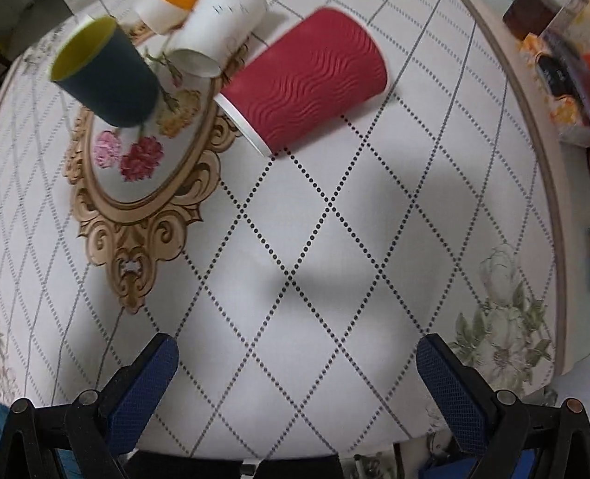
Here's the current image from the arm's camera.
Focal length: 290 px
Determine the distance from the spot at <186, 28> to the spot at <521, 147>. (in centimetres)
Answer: about 34.3 cm
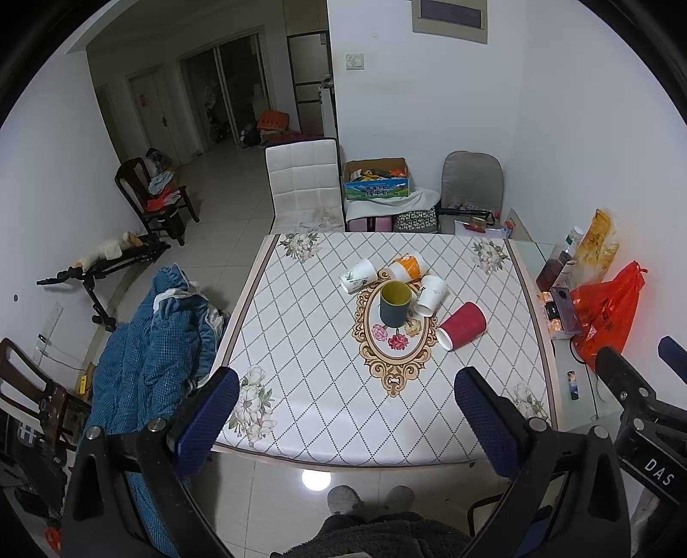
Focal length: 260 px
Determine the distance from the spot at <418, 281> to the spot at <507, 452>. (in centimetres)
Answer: about 69.0 cm
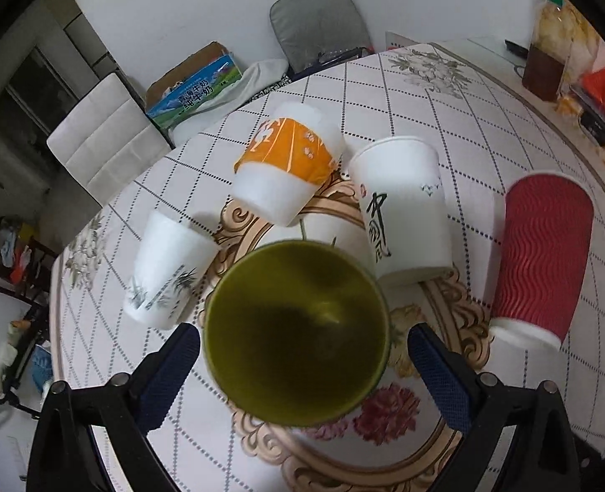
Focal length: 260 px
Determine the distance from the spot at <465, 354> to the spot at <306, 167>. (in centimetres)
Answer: about 18.4 cm
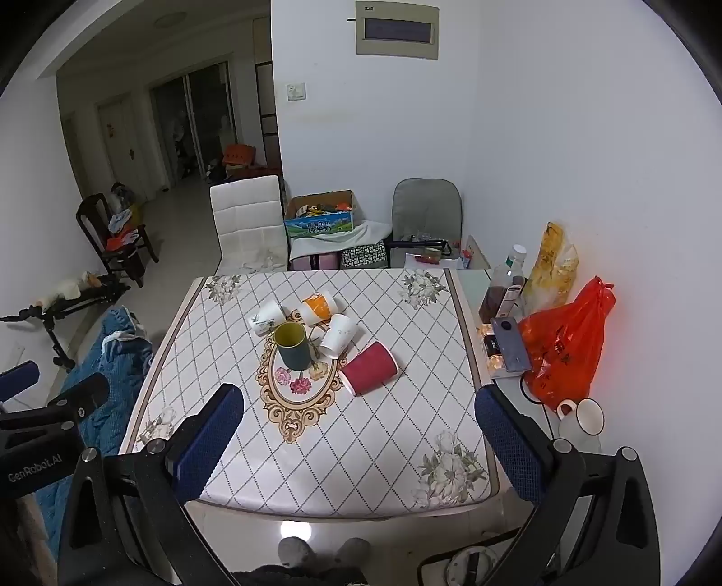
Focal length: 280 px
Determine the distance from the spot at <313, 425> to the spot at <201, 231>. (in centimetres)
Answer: about 280.7 cm
